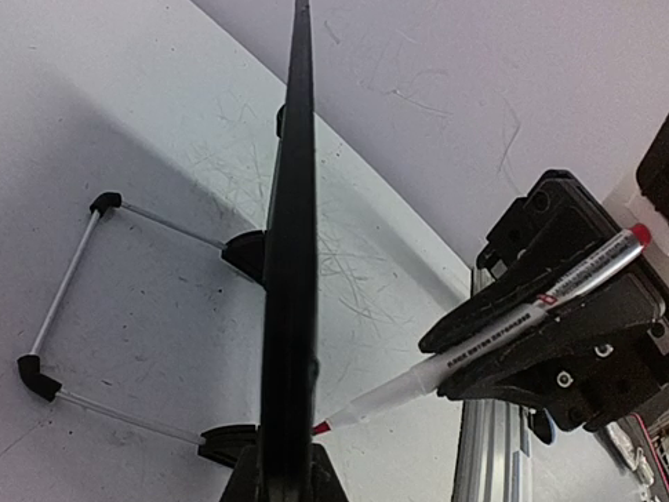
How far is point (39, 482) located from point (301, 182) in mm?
194

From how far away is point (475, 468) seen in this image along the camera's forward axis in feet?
1.254

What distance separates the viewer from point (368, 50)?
27.44 inches

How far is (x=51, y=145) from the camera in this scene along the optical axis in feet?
0.963

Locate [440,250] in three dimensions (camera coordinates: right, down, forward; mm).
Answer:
(162, 0, 708)

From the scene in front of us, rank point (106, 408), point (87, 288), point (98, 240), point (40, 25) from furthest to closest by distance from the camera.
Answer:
point (40, 25)
point (98, 240)
point (87, 288)
point (106, 408)

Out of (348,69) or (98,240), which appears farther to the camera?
(348,69)

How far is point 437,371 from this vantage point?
130 mm

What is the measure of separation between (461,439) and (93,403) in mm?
333

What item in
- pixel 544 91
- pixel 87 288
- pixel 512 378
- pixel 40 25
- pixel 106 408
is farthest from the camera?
pixel 544 91

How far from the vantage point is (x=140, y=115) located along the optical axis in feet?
1.298

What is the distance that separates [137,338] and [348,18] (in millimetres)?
620

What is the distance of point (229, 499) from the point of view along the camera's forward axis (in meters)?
0.072

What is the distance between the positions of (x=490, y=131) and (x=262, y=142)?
0.369m

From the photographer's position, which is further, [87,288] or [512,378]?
[87,288]

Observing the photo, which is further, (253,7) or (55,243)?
(253,7)

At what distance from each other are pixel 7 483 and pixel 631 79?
32.53 inches

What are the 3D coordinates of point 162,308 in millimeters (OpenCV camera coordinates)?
(-108, 37, 282)

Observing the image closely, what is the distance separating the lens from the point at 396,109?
0.716 m

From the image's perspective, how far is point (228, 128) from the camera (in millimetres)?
493

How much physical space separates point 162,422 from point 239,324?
10.2 centimetres

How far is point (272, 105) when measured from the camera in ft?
2.051

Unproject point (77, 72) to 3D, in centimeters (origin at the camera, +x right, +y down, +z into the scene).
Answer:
(-23.6, -16.5, 36.8)
